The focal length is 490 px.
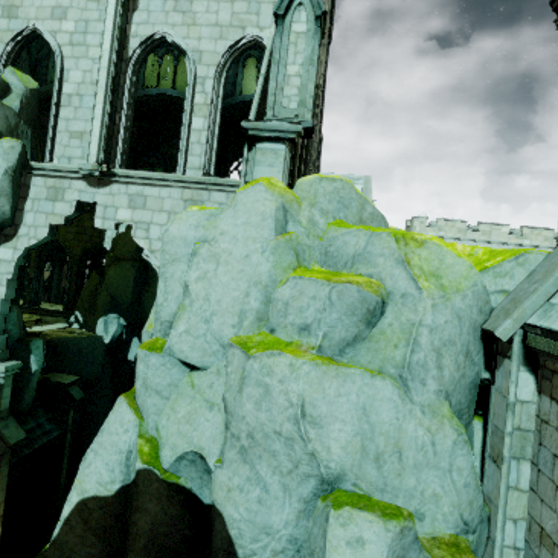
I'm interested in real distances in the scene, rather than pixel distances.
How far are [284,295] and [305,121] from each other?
3838 mm

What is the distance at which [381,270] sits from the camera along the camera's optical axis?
7.77 metres

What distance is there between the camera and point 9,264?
15.0m

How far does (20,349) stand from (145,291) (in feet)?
39.0

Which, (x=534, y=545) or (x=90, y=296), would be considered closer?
(x=534, y=545)

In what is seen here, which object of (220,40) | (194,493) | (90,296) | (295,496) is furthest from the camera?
(90,296)

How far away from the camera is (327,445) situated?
667cm

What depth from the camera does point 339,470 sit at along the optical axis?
6666 mm

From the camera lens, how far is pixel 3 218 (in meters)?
14.4

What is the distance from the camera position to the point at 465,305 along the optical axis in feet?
24.5

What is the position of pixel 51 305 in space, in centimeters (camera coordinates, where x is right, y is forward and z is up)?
(-1642, 3386, -185)

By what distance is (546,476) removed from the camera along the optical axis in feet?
22.1

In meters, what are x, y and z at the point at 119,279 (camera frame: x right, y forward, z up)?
(-9.44, 27.97, 0.01)

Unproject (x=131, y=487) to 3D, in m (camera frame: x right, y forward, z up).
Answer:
(-2.75, 9.07, -3.79)

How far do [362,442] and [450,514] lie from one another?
1528 millimetres

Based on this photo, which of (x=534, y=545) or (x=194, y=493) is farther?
(x=194, y=493)

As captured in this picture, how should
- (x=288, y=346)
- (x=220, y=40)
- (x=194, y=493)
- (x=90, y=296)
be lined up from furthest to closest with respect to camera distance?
1. (x=90, y=296)
2. (x=220, y=40)
3. (x=194, y=493)
4. (x=288, y=346)

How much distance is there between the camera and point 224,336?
8.61m

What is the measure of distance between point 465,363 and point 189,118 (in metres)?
10.8

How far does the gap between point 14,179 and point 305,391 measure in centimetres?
1240

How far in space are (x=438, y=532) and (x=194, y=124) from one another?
40.2ft

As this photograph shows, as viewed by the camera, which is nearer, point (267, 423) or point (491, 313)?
point (267, 423)

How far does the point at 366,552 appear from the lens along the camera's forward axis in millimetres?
6008
